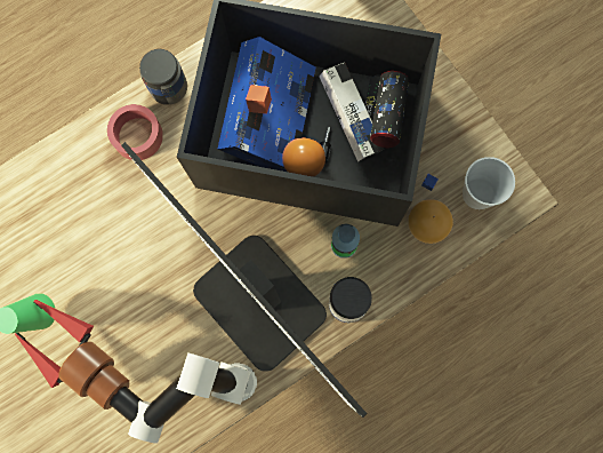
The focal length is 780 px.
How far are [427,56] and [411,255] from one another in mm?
371

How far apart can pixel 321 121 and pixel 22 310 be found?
2.167 ft

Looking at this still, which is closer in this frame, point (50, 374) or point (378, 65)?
point (50, 374)

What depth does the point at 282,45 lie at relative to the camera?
1.49 meters

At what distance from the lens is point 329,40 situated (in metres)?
1.43

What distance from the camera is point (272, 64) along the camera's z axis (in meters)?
1.45

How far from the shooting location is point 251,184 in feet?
4.57

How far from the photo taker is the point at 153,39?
238.5cm

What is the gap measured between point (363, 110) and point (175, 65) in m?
0.36

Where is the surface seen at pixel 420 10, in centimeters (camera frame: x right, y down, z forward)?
(36.6, -66.1, 238.9)

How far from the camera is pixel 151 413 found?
1.28 metres

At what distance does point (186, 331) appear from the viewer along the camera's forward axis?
1.47 m

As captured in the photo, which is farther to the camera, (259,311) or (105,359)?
(259,311)

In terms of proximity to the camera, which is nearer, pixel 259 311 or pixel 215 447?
pixel 259 311

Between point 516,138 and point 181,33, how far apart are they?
106.4 cm

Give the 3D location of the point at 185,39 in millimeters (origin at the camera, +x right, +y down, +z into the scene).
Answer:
(-357, -575, 2383)

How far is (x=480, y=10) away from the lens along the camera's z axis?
93.93 inches

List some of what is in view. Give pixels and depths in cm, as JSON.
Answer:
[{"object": "cube", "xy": [258, 98], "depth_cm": 136.8}, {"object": "cup", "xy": [488, 183], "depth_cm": 150.8}, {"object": "bottle", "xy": [345, 240], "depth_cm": 136.7}]
